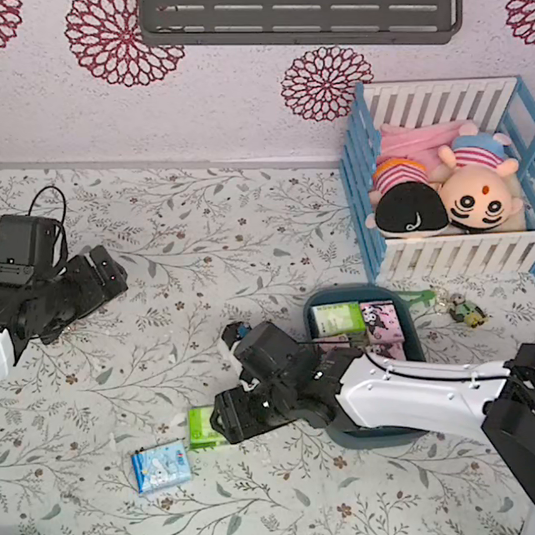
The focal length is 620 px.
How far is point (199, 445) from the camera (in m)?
0.874
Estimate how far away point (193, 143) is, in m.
1.254
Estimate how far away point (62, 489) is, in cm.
85.0
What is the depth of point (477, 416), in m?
0.506
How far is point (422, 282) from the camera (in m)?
1.065
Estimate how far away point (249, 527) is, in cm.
82.1
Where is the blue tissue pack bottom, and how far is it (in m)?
(155, 467), 0.840 m
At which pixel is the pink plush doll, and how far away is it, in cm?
(404, 200), 103.1 cm
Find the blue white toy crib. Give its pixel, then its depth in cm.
(377, 103), 109.9 cm
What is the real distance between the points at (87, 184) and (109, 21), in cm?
32.3
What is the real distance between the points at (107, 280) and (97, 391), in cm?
26.3
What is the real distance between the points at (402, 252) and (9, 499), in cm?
68.9
